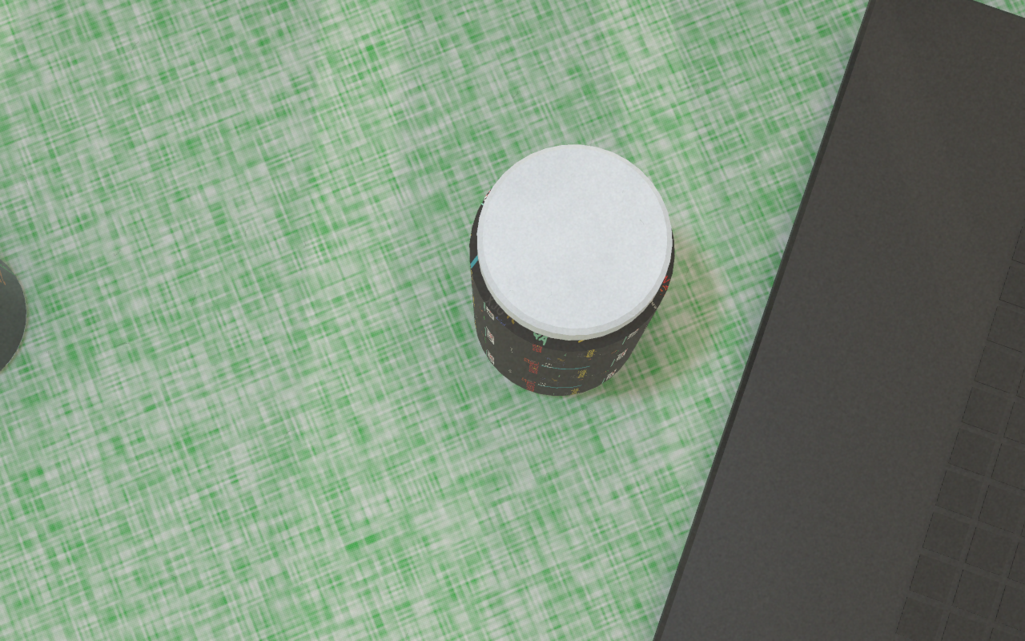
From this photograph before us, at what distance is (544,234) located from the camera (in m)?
0.532

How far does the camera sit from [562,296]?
1.732 feet

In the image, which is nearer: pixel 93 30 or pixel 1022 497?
pixel 1022 497

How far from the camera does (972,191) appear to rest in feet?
2.236

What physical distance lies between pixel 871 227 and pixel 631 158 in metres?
0.111

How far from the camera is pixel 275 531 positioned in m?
0.664

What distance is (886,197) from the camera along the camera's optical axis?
2.233ft

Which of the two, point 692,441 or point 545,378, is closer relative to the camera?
point 545,378

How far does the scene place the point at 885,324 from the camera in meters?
0.671

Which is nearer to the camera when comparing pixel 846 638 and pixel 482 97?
pixel 846 638

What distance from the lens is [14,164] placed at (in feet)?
2.267

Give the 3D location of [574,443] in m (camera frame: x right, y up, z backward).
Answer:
(0.027, -0.054, -0.672)

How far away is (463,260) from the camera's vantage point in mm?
686

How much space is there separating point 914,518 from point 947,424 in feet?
0.142

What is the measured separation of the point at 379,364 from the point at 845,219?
215 mm

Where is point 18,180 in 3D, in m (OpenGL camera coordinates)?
(-0.222, 0.063, -0.690)

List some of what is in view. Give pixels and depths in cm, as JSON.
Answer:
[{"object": "jar", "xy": [568, 268], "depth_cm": 53.0}]

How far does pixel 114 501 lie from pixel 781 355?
29.6 centimetres
